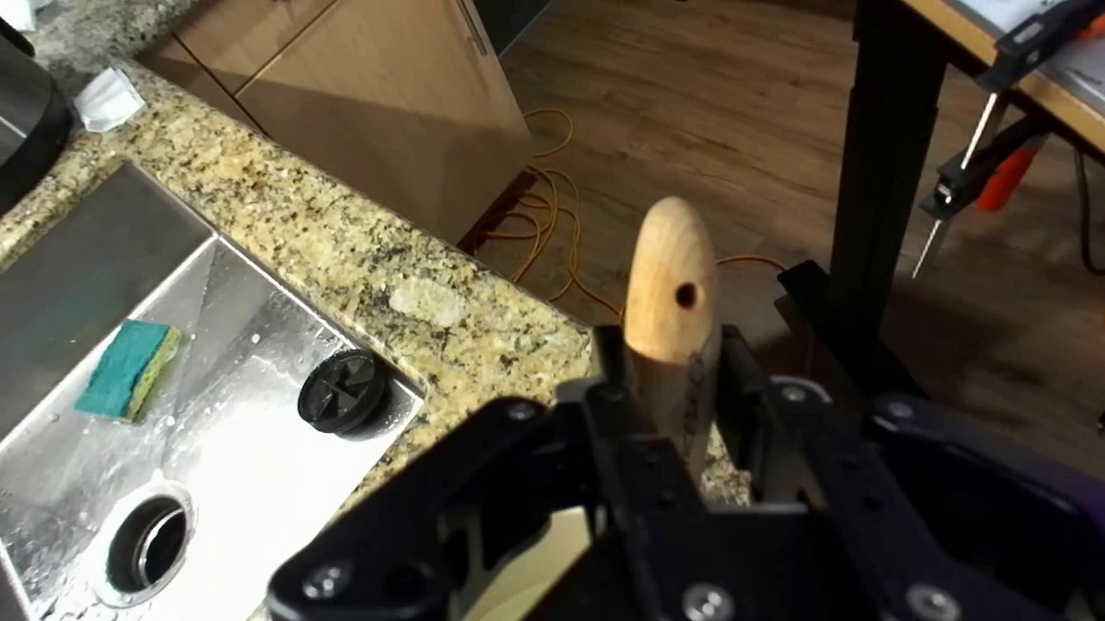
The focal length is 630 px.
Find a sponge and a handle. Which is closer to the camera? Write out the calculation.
Sponge: pixel (140, 352), depth: about 70.8 cm
Handle: pixel (477, 40), depth: about 125.8 cm
Compare the depths: 70.8 < 125.8
Closer to the camera: sponge
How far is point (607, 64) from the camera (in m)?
1.785
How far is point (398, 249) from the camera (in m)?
0.482
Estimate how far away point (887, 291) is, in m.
0.957
